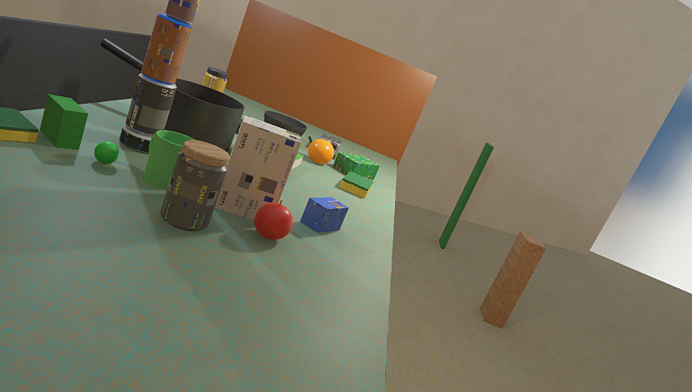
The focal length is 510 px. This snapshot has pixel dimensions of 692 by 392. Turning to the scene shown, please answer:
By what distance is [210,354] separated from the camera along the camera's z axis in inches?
21.54

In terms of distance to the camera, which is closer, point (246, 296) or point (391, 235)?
point (246, 296)

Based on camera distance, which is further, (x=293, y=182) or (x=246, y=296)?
(x=293, y=182)

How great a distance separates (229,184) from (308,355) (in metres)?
0.394

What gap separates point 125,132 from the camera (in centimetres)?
102.0

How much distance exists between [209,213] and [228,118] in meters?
0.453

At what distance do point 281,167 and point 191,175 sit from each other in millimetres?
189

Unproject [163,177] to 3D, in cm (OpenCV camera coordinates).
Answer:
(-31.8, -3.2, 89.8)

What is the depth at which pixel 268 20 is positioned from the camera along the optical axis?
202.9 cm

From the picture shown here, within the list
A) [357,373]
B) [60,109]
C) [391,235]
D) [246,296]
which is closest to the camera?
[357,373]

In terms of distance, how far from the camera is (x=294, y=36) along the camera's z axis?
6.669ft

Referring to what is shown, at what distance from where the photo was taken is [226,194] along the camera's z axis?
2.985 feet

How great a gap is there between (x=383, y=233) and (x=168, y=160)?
0.495 meters

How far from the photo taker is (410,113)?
2.058 m

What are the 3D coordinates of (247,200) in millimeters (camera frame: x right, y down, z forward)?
(-176, 8, 919)

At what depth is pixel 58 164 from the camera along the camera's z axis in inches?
32.77

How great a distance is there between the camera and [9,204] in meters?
0.665

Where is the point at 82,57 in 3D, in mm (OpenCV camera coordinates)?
(-765, -401, 1489)

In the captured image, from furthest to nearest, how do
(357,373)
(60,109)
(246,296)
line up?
(60,109)
(246,296)
(357,373)

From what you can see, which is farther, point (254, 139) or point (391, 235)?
point (391, 235)

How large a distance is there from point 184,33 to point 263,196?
357 millimetres

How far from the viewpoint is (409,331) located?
7.625 feet

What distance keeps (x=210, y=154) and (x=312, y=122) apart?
53.86 inches
